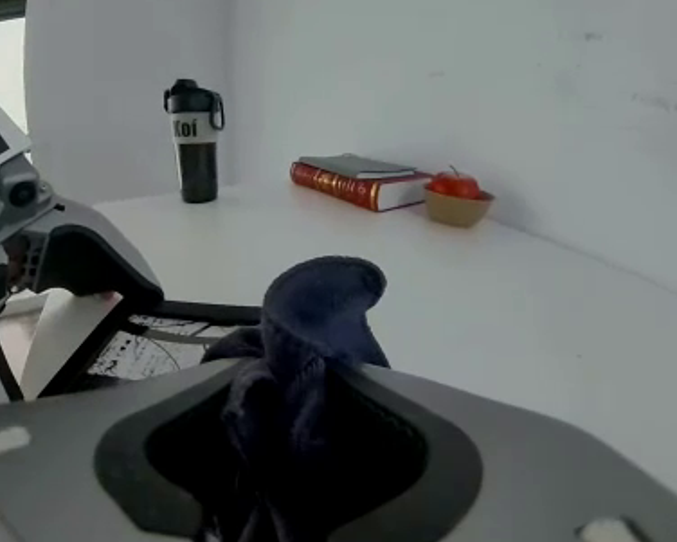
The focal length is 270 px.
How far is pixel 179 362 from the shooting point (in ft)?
0.486

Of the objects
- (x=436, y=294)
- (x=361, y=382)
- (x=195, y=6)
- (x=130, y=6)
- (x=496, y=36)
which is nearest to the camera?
(x=361, y=382)

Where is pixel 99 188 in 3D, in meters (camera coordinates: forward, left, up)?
(1.068, 1.260, 0.411)

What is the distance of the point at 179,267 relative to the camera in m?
0.254

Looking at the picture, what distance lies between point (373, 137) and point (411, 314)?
20.84 inches

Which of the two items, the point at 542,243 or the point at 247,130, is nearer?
the point at 542,243

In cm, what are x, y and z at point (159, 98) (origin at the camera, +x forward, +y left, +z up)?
(104.5, 91.6, 89.0)

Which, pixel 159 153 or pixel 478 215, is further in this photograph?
pixel 159 153

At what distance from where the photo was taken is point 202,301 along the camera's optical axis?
0.697 ft

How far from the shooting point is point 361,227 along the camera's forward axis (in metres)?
0.392

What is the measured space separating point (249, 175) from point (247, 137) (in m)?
0.189

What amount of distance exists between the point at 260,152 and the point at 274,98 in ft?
0.869

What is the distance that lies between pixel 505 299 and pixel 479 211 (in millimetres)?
185

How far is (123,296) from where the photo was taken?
18.1cm

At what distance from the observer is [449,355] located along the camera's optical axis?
0.188 m

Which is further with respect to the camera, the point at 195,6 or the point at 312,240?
the point at 195,6

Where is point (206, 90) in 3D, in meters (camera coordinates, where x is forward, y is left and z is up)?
(0.356, 0.214, 0.298)

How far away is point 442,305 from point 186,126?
44.6cm

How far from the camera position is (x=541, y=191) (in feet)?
1.278

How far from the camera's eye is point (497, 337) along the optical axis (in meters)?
0.206

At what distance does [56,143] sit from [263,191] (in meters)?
1.355

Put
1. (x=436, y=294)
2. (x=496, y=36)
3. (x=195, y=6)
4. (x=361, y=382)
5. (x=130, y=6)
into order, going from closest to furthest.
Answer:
1. (x=361, y=382)
2. (x=436, y=294)
3. (x=496, y=36)
4. (x=130, y=6)
5. (x=195, y=6)

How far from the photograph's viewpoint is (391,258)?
0.313 meters
